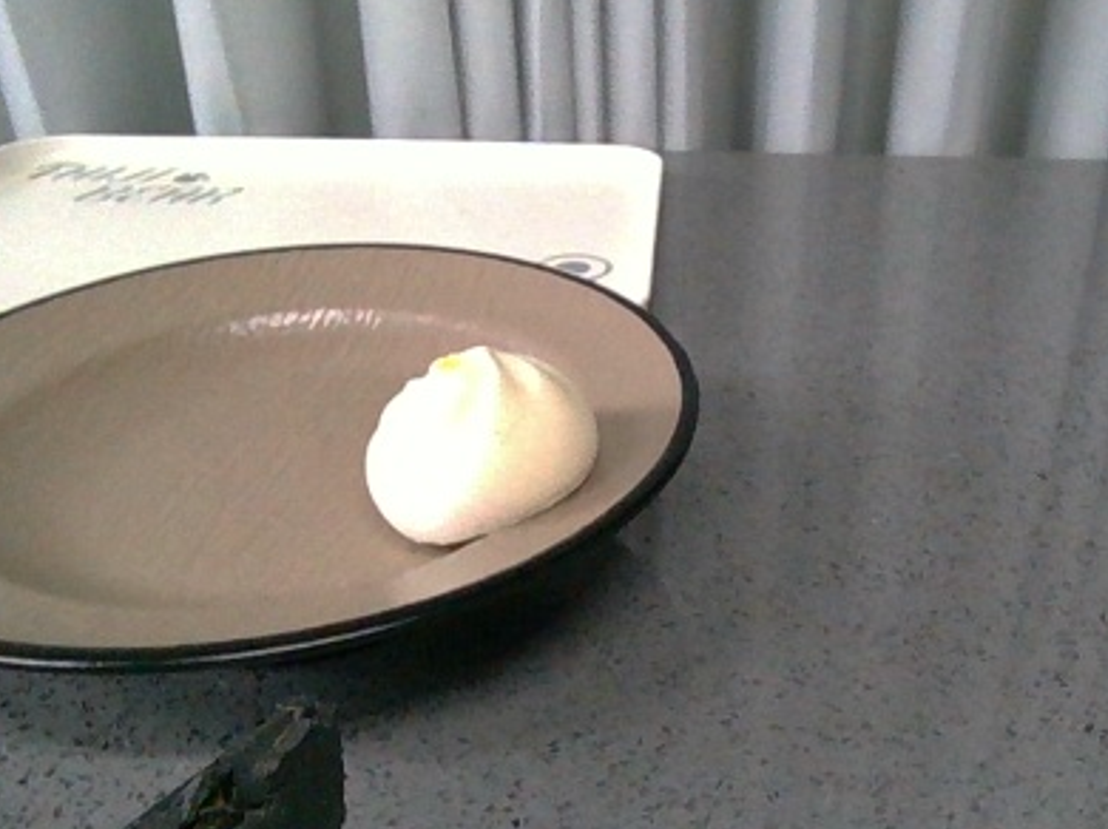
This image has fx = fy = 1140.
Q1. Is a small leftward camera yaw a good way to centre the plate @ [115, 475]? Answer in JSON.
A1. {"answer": "yes"}

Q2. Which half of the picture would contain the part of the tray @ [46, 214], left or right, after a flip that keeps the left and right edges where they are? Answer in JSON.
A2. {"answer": "left"}

